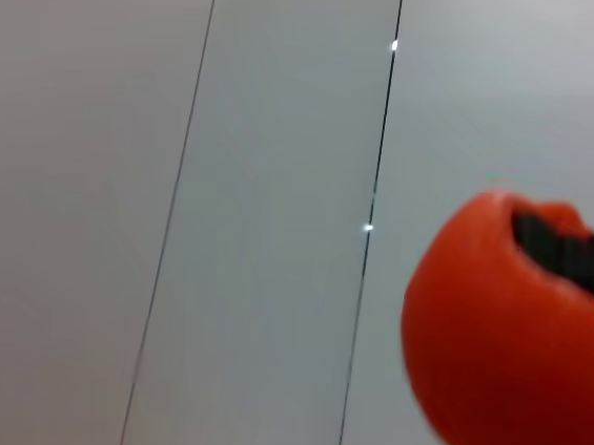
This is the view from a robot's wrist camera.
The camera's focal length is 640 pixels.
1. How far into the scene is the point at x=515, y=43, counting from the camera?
The depth is 86.7 cm.
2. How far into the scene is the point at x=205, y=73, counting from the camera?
The depth is 58.5 cm.
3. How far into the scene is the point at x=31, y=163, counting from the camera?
The depth is 42.5 cm.
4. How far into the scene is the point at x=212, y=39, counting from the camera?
The depth is 59.5 cm.
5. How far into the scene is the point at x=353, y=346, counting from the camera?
The depth is 84.7 cm.
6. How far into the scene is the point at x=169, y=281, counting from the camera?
The depth is 54.5 cm.
